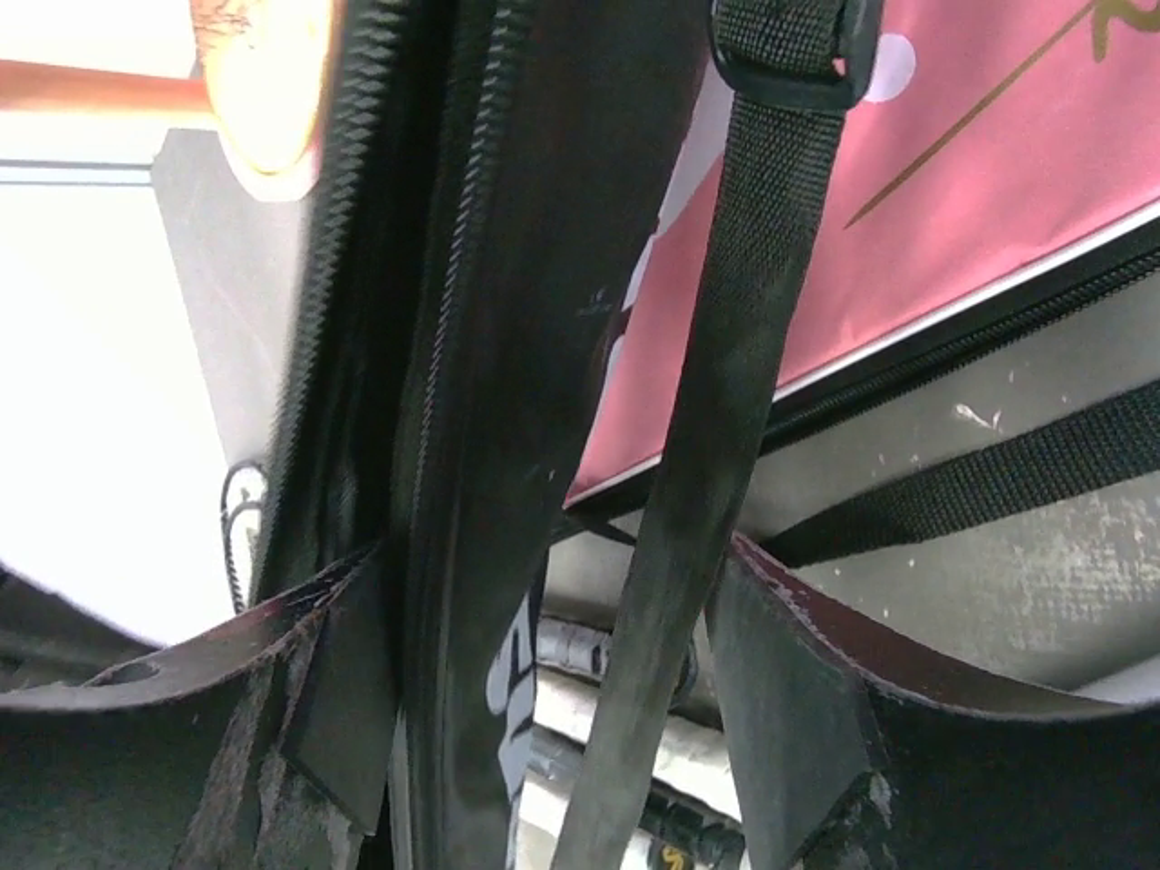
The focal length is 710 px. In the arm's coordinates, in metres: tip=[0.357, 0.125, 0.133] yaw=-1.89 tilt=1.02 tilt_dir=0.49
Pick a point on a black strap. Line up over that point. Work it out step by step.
Black strap: pixel (1101, 444)
Going straight down, the gripper lands at: (842, 450)
Offset right in the picture ≈ 0.066 m
Offset up in the picture ≈ 0.014 m
Picture right, in the arm's axes = (cos(yaw), sin(yaw)) = (cos(-1.89), sin(-1.89)) = (-0.314, -0.949)
Picture up, in the arm's axes = (-sin(yaw), cos(yaw)) = (0.949, -0.314)
Move = offset right × picture right + offset up × picture up = 0.066 × (-0.314, -0.949) + 0.014 × (0.949, -0.314) = (-0.007, -0.067) m
Goal = tip + move = (0.357, 0.125) + (-0.007, -0.067) = (0.350, 0.058) m
Distance to move = √((-0.007)² + (-0.067)²) = 0.067 m
Lined up already (within 0.02 m)? 0.067 ≥ 0.02, so no
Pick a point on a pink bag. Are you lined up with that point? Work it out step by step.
Pink bag: pixel (1001, 144)
Going straight down, the gripper lands at: (842, 450)
Offset right in the picture ≈ 0.038 m
Offset up in the picture ≈ 0.084 m
Picture right, in the arm's axes = (cos(yaw), sin(yaw)) = (cos(-1.89), sin(-1.89)) = (-0.314, -0.949)
Picture up, in the arm's axes = (-sin(yaw), cos(yaw)) = (0.949, -0.314)
Move = offset right × picture right + offset up × picture up = 0.038 × (-0.314, -0.949) + 0.084 × (0.949, -0.314) = (0.068, -0.062) m
Goal = tip + move = (0.357, 0.125) + (0.068, -0.062) = (0.425, 0.063) m
Distance to move = √(0.068² + (-0.062)²) = 0.092 m
Lined up (within 0.02 m)? 0.092 ≥ 0.02, so no
